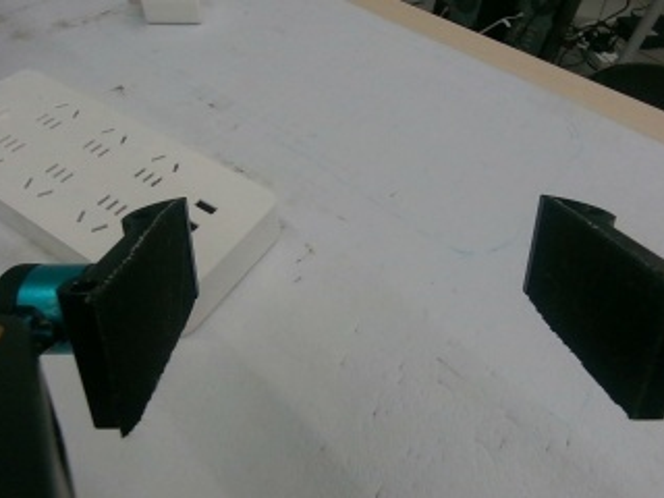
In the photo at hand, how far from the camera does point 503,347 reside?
228mm

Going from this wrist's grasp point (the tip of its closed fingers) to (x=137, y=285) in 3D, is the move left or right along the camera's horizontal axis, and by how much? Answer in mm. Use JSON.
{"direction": "left", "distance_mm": 43}

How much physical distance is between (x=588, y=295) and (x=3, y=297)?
0.362 feet

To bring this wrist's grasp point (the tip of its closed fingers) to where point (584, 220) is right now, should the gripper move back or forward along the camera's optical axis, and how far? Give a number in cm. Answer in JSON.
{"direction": "back", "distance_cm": 2.1}

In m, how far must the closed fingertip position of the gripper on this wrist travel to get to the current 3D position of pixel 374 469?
0.117

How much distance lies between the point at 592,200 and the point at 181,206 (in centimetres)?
28.1

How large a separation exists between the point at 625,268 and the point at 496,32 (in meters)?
1.661

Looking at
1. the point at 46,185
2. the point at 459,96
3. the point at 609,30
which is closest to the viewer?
the point at 46,185

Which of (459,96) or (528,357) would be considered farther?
(459,96)

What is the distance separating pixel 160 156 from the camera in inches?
10.09

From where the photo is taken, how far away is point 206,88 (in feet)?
1.147

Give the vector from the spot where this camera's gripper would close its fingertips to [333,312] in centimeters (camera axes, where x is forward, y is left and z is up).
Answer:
(12.2, 0.7, -2.6)

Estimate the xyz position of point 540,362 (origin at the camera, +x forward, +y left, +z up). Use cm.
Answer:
(22.5, -10.3, -5.6)

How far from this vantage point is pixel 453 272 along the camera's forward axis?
255 millimetres

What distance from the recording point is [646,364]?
76 mm

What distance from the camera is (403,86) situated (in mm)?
367

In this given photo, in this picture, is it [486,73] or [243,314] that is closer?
[243,314]

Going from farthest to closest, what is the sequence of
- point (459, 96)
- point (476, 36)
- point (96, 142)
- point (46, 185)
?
point (476, 36) > point (459, 96) > point (96, 142) > point (46, 185)

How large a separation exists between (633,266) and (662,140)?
13.93 inches

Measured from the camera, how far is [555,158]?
1.057ft

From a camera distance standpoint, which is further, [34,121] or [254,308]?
[34,121]

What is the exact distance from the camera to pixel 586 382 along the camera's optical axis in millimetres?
220

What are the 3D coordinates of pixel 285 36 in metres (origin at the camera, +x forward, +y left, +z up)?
(0.406, 0.042, 0.192)

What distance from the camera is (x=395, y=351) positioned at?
0.733 feet

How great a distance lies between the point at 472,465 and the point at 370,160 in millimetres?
195

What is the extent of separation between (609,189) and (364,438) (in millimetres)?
238

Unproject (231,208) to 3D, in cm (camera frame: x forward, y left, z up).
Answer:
(23.5, 5.2, 2.1)
